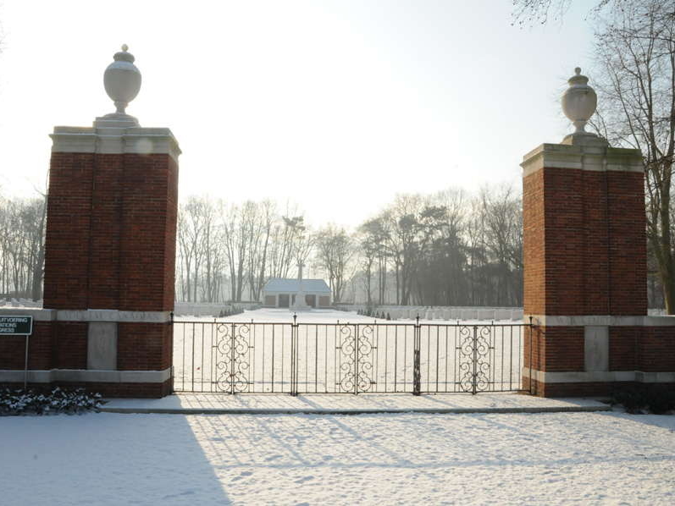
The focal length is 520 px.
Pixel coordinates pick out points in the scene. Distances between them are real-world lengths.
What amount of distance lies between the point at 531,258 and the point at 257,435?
6.06m

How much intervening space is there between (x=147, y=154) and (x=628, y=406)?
9035mm

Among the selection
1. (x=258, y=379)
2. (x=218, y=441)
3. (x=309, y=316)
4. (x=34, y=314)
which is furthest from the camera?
(x=309, y=316)

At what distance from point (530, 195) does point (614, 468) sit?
5528 millimetres

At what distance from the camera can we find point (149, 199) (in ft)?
28.8

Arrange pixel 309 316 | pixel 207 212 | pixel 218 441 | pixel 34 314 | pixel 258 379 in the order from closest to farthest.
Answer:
pixel 218 441, pixel 34 314, pixel 258 379, pixel 309 316, pixel 207 212

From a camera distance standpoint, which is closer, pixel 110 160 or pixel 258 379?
pixel 110 160

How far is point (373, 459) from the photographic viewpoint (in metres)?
5.72

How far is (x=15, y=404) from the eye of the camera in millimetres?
7610

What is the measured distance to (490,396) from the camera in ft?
30.3

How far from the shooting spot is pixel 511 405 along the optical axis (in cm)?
840

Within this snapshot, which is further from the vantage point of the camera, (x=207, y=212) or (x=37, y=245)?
(x=207, y=212)

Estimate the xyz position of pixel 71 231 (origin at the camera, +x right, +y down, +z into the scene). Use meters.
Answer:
(-4.49, -0.36, 8.71)

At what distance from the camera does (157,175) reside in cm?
882

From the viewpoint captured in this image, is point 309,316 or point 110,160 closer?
point 110,160

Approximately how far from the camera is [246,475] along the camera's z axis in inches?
204

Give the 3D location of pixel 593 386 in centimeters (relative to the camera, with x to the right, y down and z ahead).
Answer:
(457, 238, 920)

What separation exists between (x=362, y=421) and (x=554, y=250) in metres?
4.63

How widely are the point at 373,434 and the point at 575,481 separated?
8.25ft

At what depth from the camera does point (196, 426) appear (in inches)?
279

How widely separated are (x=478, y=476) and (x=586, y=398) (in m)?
4.90

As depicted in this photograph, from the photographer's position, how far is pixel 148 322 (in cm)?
865

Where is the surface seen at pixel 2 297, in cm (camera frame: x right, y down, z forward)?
(-3558, 472, 5469)
